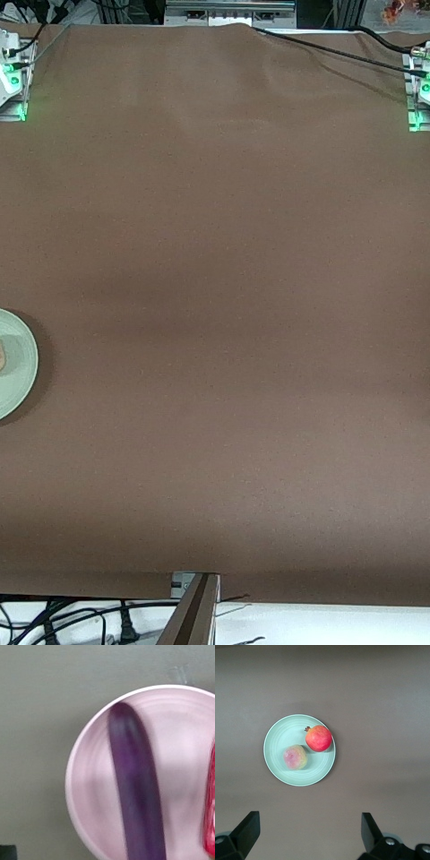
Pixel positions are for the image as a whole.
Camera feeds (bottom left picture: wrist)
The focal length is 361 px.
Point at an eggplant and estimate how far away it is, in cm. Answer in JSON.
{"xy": [140, 806], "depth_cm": 32.6}
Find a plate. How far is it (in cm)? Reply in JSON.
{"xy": [182, 752], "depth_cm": 35.3}
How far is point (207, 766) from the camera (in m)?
0.35
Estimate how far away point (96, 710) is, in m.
0.36
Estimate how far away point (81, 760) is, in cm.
34.5
